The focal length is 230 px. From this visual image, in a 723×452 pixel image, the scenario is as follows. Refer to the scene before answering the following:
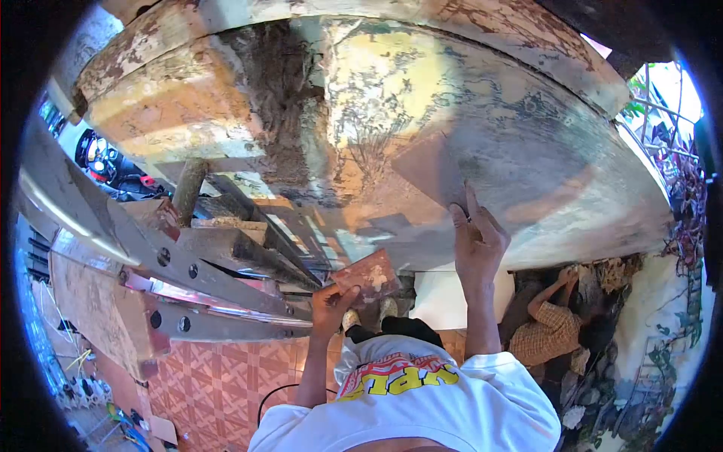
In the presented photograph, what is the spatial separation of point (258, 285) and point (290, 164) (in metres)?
0.236

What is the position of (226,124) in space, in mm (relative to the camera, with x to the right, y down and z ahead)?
(-169, -129, 213)

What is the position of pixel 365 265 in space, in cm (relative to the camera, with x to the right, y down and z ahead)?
(-0.5, 5.4, 39.4)

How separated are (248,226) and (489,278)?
432 millimetres

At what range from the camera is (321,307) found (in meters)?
0.405

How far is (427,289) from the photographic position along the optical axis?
1.537m

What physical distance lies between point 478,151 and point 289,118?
0.256m

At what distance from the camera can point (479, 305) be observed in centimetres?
30.3

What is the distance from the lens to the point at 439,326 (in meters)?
1.421

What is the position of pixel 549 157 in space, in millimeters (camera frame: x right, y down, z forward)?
(266, -112, 250)

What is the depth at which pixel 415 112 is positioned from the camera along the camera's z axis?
0.687 ft

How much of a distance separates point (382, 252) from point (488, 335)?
237 millimetres

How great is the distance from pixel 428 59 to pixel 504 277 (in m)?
1.648

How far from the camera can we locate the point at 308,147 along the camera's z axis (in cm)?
30.3

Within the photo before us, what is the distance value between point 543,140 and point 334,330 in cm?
46.7

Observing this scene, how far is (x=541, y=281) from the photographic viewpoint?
1.584 m

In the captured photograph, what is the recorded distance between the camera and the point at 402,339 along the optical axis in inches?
23.58

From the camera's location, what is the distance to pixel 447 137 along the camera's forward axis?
244mm
